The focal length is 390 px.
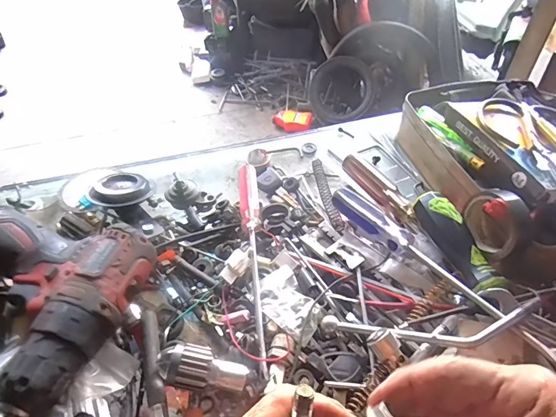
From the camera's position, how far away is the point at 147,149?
2.132 metres

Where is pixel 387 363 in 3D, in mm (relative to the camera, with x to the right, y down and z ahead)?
(77, 109, 276)

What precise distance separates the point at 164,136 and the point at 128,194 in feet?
6.273

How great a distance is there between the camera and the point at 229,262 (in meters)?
0.351

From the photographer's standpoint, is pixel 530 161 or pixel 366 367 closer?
pixel 366 367

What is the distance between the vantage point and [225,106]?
239.9 centimetres

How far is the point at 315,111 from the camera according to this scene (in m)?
2.291

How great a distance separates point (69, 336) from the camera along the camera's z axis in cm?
26.1

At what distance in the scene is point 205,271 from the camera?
1.184ft

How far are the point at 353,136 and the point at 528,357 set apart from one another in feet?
1.032

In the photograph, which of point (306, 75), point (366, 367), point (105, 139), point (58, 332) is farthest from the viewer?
point (306, 75)

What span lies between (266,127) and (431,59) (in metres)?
0.962

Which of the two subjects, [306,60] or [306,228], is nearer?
[306,228]

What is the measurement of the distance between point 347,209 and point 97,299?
0.230m

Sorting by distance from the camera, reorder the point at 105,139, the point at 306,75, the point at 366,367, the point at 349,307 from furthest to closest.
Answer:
the point at 306,75, the point at 105,139, the point at 349,307, the point at 366,367

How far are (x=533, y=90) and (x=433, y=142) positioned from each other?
0.642ft

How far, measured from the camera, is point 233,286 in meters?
0.354

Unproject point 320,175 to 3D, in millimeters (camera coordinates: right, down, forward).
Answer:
(49, -38, 451)

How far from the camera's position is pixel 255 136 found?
2.217 m

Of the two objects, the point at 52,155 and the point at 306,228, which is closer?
the point at 306,228

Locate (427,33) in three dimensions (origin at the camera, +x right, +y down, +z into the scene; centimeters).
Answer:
(78.7, -92.6, 206.7)

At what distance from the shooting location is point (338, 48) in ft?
7.591

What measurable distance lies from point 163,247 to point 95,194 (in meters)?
0.094
